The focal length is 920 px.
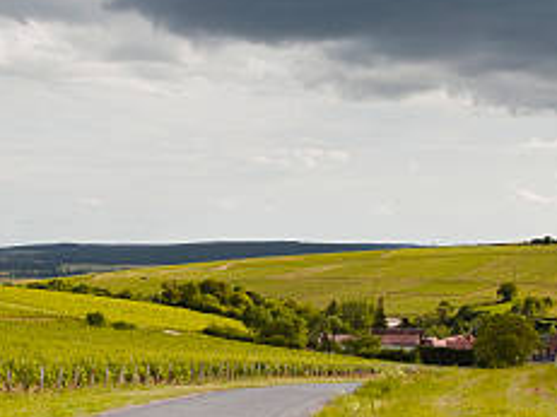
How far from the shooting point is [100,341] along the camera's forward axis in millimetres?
75758

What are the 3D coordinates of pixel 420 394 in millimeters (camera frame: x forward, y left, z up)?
(44171, -6577, -8693)

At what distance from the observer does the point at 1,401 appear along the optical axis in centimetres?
3748

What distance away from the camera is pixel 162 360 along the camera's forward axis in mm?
65691

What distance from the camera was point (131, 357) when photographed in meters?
62.9

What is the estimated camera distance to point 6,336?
6671 centimetres

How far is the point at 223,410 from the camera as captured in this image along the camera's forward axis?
36051 millimetres

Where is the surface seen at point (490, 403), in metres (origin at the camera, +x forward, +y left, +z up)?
(37.51, -8.31, -7.72)

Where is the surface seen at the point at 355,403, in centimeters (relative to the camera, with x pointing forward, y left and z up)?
(3689, -296, -768)

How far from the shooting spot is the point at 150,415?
32.2m

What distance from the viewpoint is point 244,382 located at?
2673 inches

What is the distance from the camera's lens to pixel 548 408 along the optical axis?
34.9 m
